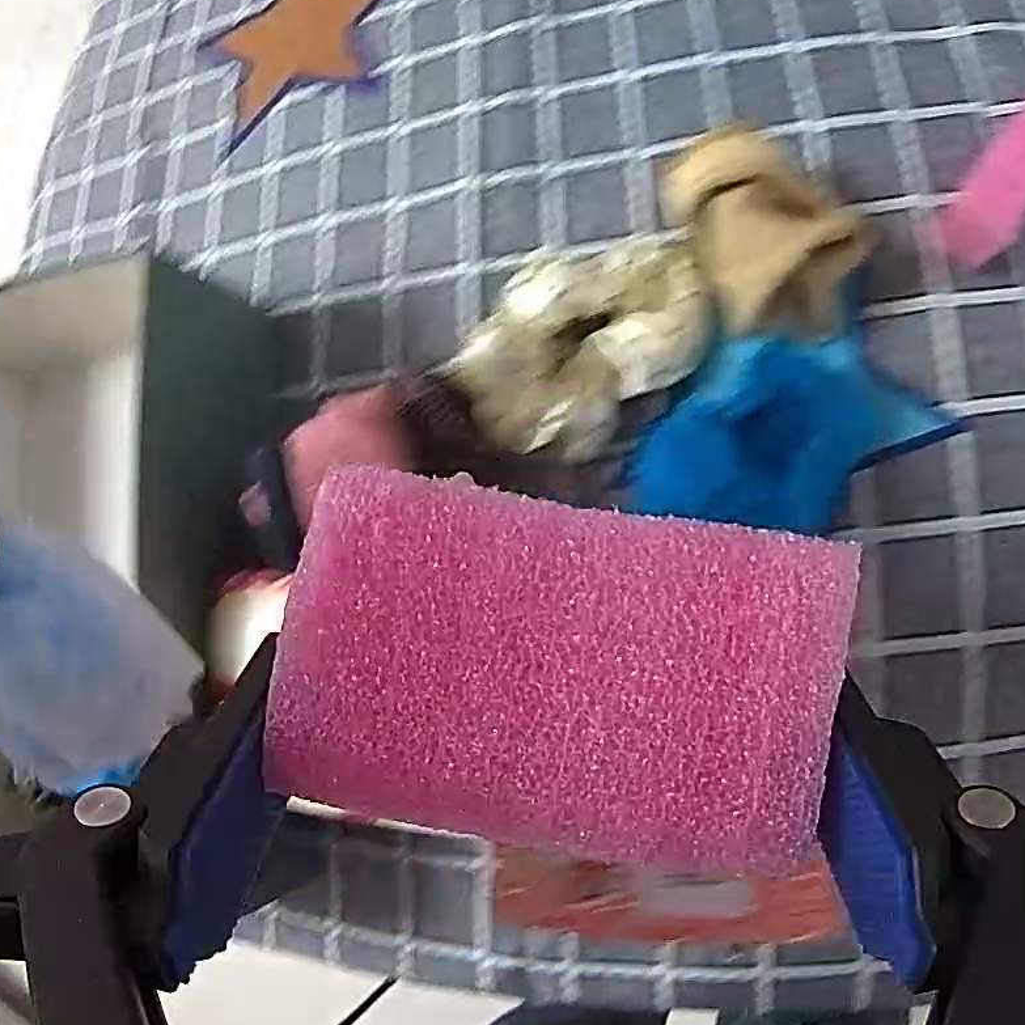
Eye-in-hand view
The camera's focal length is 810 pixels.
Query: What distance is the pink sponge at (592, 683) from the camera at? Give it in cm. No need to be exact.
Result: about 9 cm
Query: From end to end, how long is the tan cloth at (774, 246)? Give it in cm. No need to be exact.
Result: about 8 cm
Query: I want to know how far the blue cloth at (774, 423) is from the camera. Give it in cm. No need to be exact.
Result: about 26 cm
